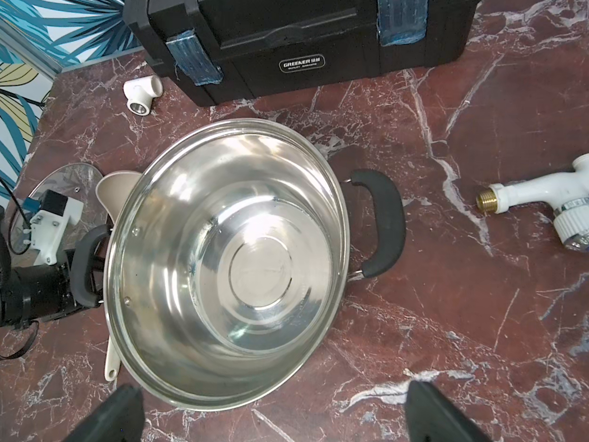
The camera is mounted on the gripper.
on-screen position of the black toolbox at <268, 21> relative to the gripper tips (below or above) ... above
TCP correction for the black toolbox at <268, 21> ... left 1 centimetre; up 11 centimetres
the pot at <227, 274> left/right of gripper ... left
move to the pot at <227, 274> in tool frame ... left 6 centimetres, then down 16 centimetres, then forward 28 centimetres
